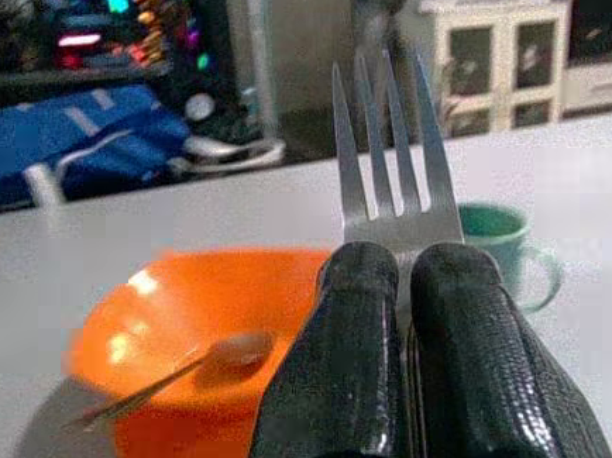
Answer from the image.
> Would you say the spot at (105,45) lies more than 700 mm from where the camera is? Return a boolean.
true
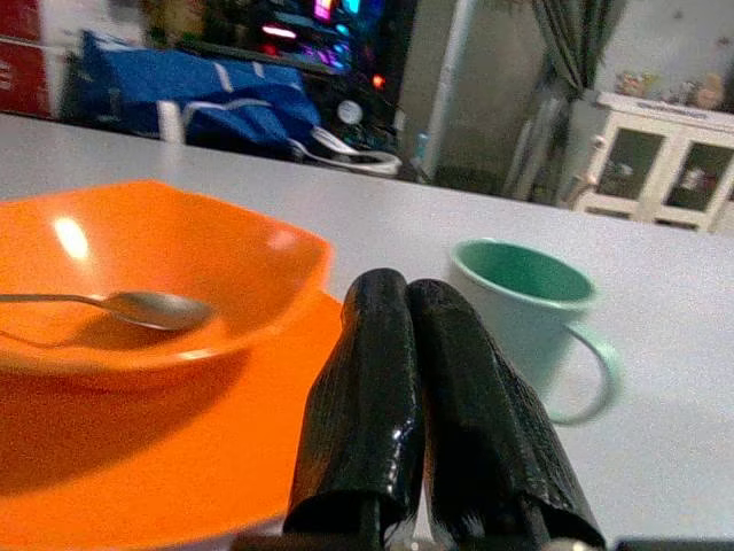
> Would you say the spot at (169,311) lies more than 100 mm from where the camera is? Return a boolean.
true
